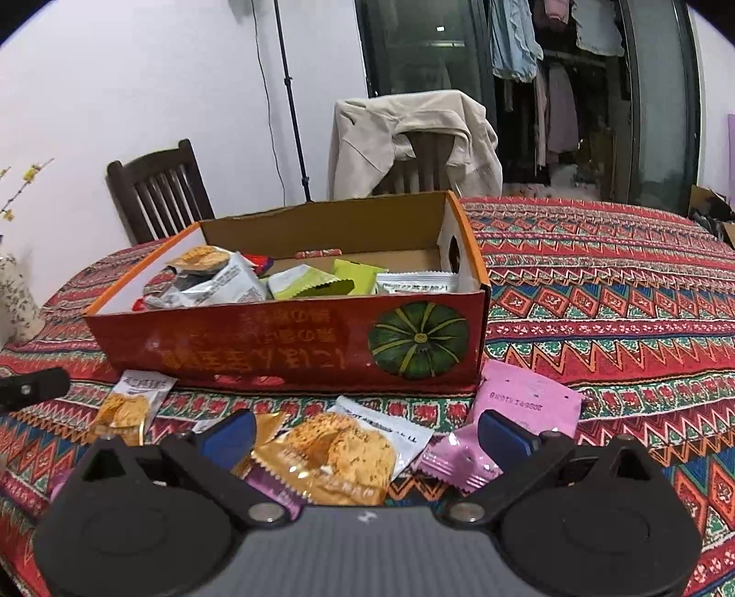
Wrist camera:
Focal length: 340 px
In this photo, does the spot at pixel [126, 380] lie less than 60 centimetres from the point the shot was taken from?
Yes.
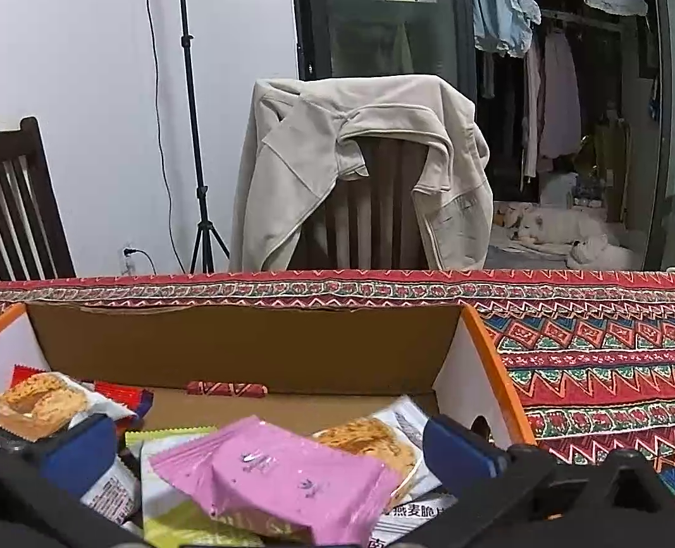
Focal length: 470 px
In this photo, does the spot at pixel [202, 233] lie less than 400 centimetres from the point the shot was taken from?
Yes.
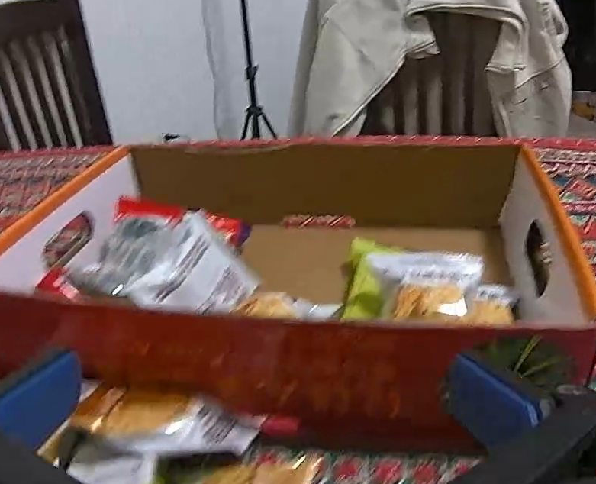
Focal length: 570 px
In this photo, does the spot at pixel [143, 53] lie less than 70 centimetres from the point the shot was taken from?
No.
